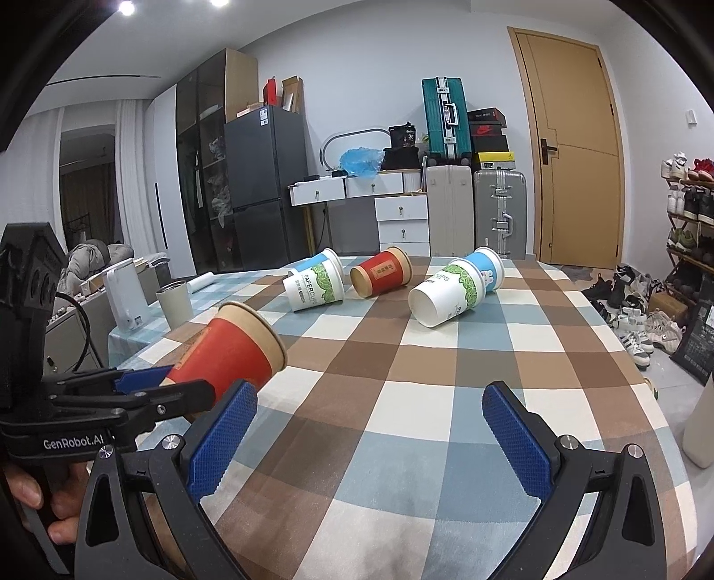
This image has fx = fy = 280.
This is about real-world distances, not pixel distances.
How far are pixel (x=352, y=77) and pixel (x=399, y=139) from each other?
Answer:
0.96 m.
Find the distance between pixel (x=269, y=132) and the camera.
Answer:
1.66 m.
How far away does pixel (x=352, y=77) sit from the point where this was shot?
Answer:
1.74 m.
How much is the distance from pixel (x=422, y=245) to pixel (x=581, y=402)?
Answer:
1.71 m.
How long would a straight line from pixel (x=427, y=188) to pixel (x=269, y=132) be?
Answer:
1.26 m.
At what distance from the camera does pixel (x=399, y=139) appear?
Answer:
1.57 m.
